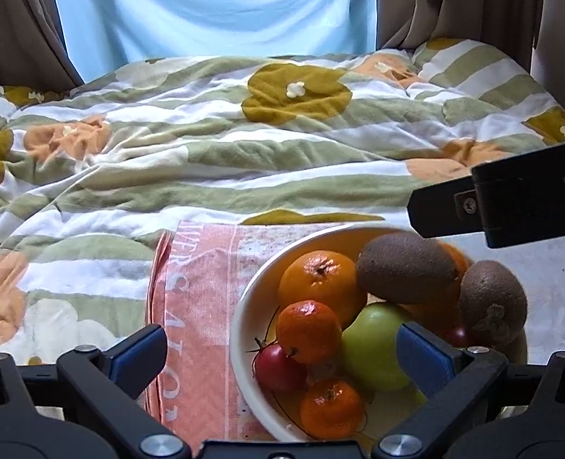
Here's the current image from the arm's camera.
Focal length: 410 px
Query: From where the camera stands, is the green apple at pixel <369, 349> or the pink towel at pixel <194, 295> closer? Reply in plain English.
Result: The green apple, I think.
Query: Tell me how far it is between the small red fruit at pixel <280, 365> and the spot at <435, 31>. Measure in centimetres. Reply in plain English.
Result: approx 121.9 cm
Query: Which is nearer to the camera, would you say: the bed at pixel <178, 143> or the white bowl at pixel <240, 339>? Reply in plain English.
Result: The white bowl is the nearer one.
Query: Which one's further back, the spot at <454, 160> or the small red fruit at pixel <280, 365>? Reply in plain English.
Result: The spot at <454, 160> is further.
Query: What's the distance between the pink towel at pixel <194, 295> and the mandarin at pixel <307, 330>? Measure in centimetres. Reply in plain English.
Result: Roughly 12.8 cm.
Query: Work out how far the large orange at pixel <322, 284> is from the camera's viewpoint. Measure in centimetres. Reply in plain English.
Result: Somewhere near 25.4 cm.
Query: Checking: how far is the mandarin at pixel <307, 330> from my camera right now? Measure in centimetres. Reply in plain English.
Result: Estimated at 22.4 cm.
